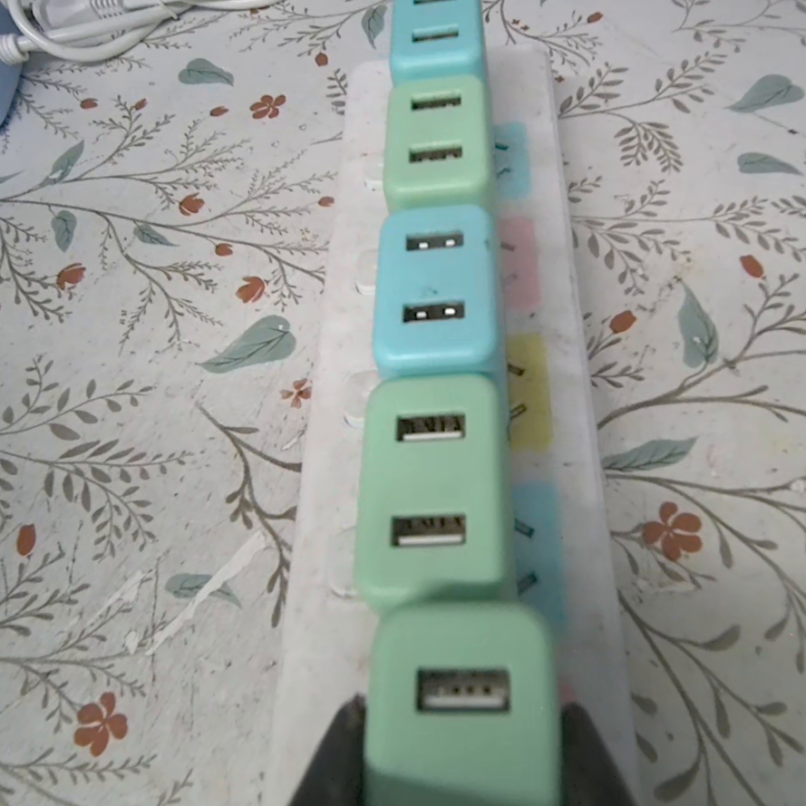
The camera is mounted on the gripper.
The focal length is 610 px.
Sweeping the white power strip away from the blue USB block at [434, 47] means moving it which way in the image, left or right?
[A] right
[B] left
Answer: A
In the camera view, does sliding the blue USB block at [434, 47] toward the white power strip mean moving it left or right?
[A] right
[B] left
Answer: A
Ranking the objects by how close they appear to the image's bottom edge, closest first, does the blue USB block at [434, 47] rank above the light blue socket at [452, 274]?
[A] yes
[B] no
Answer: B
